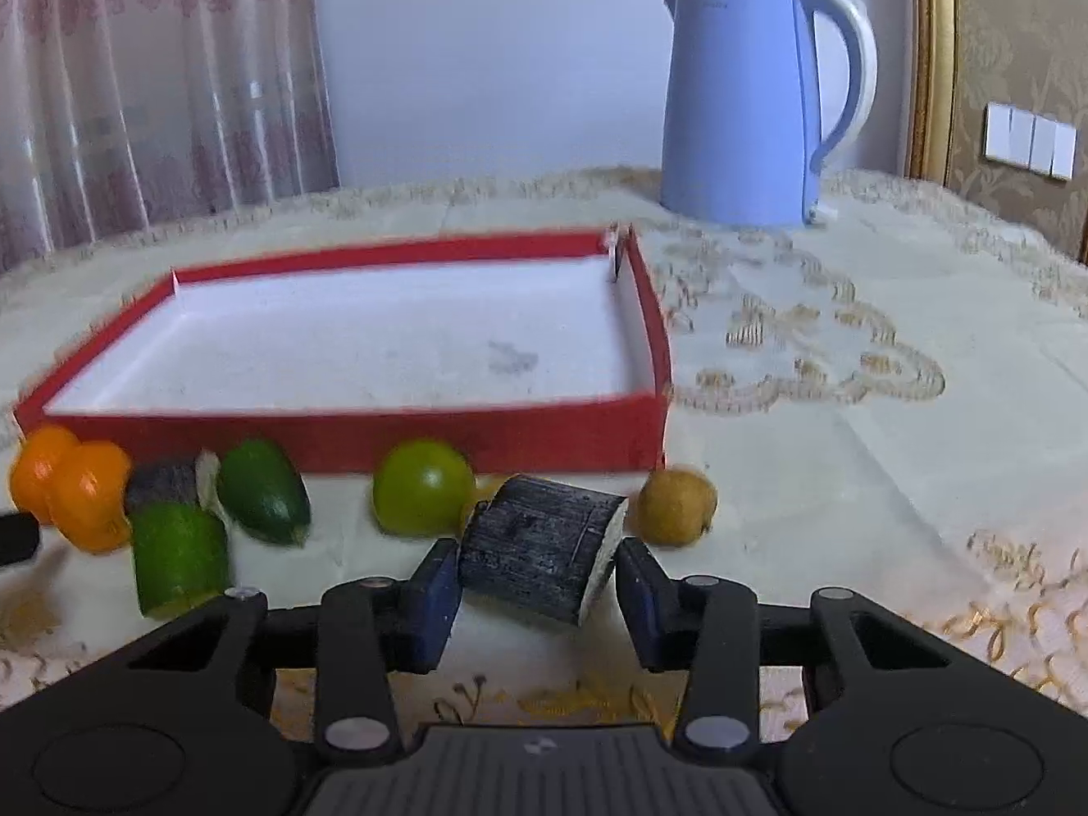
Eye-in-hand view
Prompt: Tell me whether the red box seen at 527,351 is left or right of the blue kettle in the image.
Response: Left

Prompt: The small green round fruit seen at 422,484 remains still. In the picture, must the red box seen at 527,351 travel down or up to get to it?
Response: Down

Prompt: Is the small green round fruit seen at 422,484 under 67 millimeters across? True or false?
Response: True

Prompt: the spot where the dark green oval fruit seen at 258,484 is: what camera-relative move (left/right, up/down, forward/back) gets the blue kettle seen at 746,151 there? Use mm. Roughly is fine.
Response: Left by 271 millimeters / down by 242 millimeters / back by 273 millimeters

Prompt: Is the red box seen at 527,351 farther from the camera or closer to it than the dark green oval fruit seen at 258,484?
Response: Farther

Prompt: Relative to the small green round fruit seen at 422,484, is the blue kettle farther from or closer to the camera?
Response: Farther

Prompt: is the small green round fruit seen at 422,484 left or right of the blue kettle in this picture?
Response: Left

